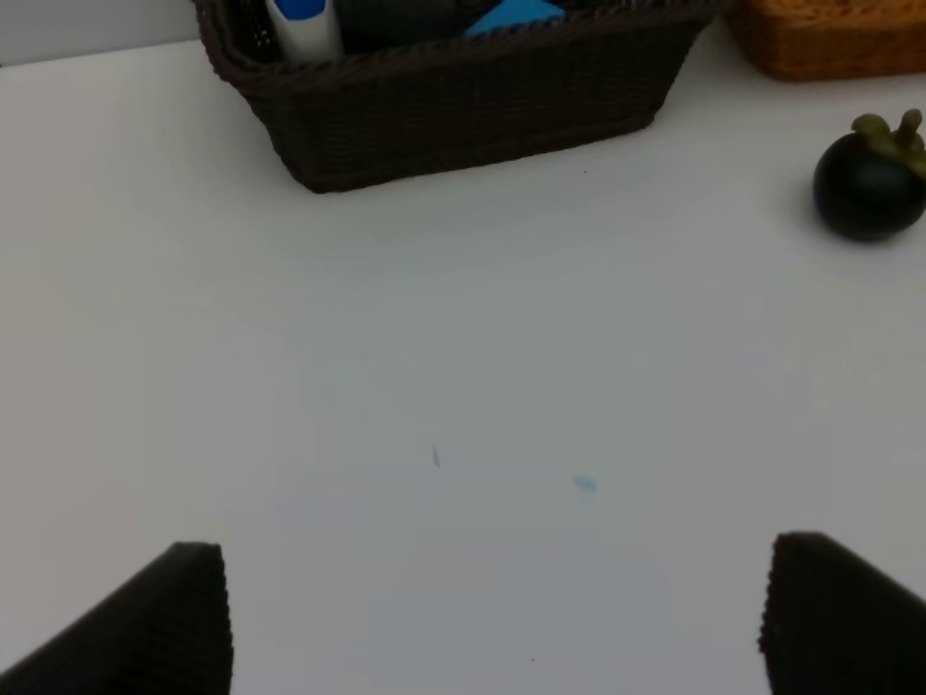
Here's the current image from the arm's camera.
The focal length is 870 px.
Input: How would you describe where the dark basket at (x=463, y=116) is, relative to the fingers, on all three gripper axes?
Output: Left by 0.005 m, then up by 0.004 m, then forward by 0.403 m.
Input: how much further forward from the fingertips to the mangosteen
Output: ~0.363 m.
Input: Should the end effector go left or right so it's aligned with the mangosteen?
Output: Right.
